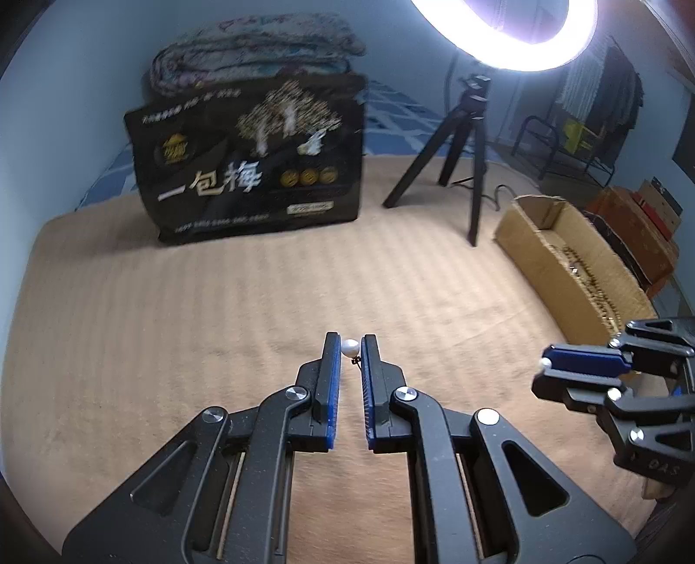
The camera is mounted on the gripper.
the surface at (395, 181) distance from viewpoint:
37.6 cm
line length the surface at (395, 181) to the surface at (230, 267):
26.3 cm
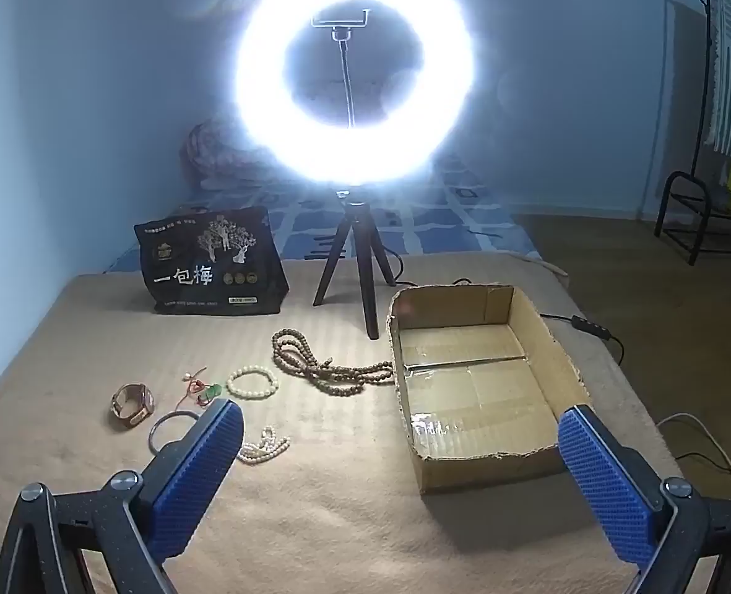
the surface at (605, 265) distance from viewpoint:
132.9 cm
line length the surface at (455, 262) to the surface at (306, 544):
54.2 cm
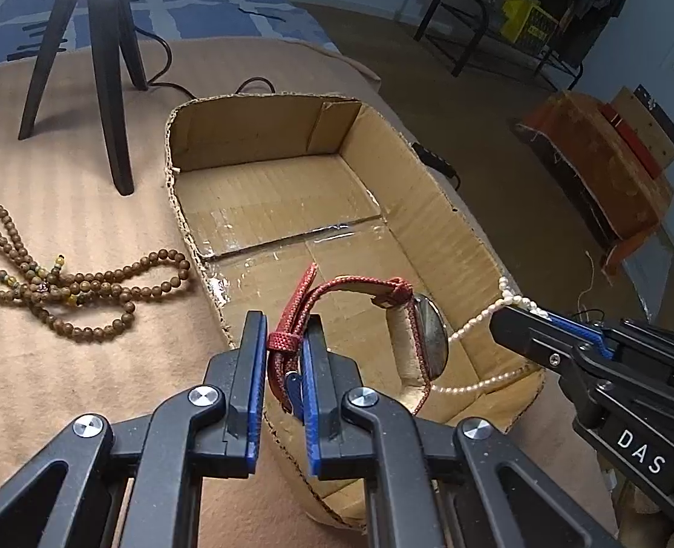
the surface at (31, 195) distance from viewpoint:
19.8 cm
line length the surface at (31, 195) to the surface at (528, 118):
164.6 cm
